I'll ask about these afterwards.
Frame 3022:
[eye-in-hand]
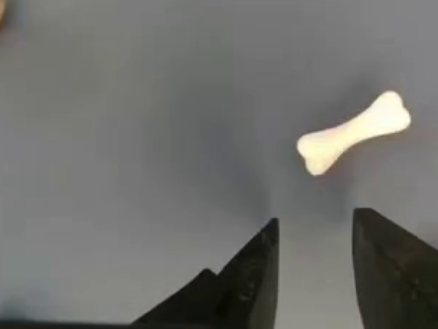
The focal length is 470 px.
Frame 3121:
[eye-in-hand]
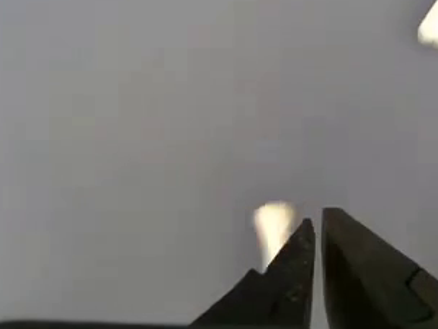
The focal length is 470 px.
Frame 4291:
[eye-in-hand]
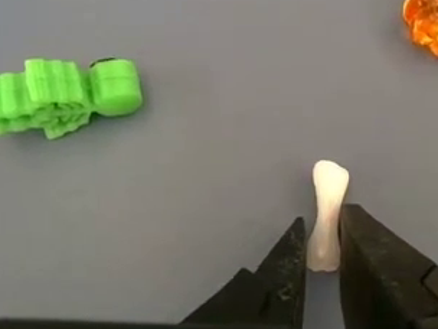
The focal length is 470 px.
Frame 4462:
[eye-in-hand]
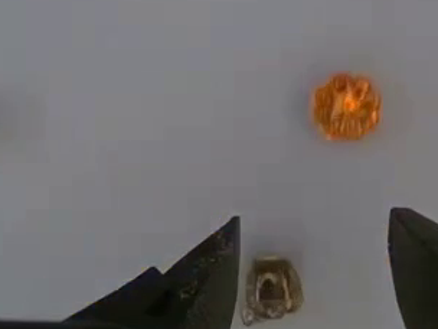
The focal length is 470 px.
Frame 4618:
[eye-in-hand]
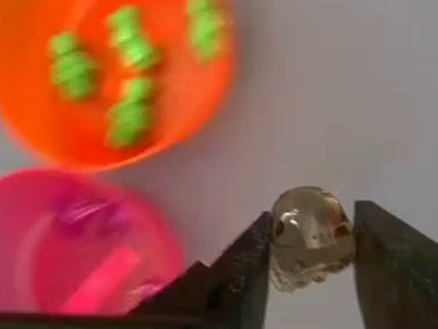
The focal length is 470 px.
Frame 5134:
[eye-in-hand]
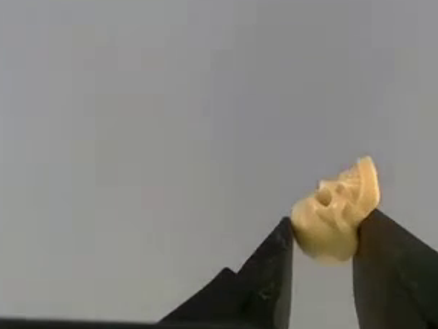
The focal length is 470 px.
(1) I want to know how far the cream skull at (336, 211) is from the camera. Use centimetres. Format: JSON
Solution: {"estimate_cm": 10.1}
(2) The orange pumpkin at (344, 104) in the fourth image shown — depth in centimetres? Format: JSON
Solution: {"estimate_cm": 15.0}
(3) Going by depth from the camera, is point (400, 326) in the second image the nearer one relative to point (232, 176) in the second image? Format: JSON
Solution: {"estimate": true}
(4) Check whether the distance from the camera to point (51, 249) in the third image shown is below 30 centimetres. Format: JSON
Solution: {"estimate": true}
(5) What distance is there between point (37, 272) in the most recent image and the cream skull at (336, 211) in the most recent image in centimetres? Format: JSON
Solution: {"estimate_cm": 11.2}
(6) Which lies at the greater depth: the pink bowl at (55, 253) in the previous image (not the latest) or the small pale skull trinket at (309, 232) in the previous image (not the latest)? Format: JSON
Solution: {"estimate": "pink bowl"}
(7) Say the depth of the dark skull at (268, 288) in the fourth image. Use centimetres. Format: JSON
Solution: {"estimate_cm": 15.1}
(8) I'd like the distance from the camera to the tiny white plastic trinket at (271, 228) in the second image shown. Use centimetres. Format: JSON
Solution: {"estimate_cm": 12.0}
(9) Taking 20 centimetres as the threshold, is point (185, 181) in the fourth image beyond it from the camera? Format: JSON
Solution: {"estimate": false}
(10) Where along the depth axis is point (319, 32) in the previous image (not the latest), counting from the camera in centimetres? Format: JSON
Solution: {"estimate_cm": 21.4}
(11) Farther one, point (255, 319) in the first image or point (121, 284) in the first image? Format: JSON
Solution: {"estimate": "point (121, 284) in the first image"}
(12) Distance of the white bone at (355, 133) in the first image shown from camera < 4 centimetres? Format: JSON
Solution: {"estimate": false}
